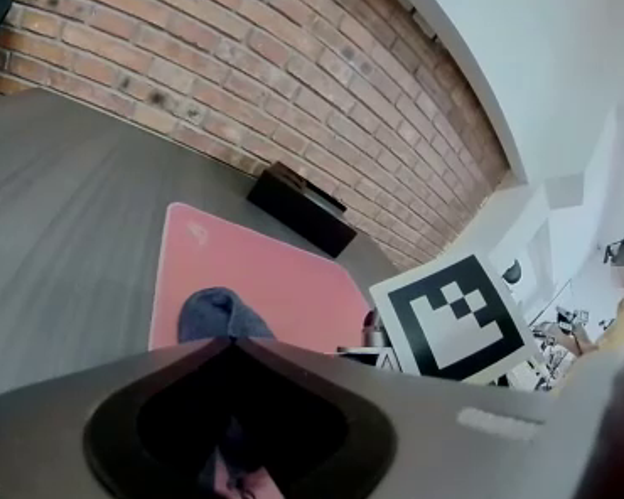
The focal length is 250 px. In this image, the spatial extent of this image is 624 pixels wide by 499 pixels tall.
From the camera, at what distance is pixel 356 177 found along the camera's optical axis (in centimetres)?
87.0

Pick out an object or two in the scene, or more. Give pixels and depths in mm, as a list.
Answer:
- brick wall (193, 10): 379 mm
- cloth (215, 314): 191 mm
- black box (297, 206): 561 mm

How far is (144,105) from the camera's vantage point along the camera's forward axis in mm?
460

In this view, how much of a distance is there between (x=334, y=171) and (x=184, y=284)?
673 millimetres

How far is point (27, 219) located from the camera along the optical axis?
0.477 feet

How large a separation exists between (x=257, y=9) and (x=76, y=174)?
0.553m

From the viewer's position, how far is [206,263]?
0.300 metres

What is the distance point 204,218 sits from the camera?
1.228 feet

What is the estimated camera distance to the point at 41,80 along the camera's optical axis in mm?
290

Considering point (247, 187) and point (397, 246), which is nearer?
point (247, 187)

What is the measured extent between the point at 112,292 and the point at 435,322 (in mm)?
239

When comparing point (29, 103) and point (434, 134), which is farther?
point (434, 134)

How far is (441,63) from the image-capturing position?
0.727m

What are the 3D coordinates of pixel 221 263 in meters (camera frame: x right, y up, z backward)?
(-0.117, -0.021, -0.321)

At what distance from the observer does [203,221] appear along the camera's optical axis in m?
0.363

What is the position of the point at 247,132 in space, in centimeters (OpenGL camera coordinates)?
(-16.1, 31.5, -62.0)

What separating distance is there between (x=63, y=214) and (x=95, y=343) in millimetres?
157

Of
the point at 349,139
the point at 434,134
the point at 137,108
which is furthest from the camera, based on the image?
the point at 434,134
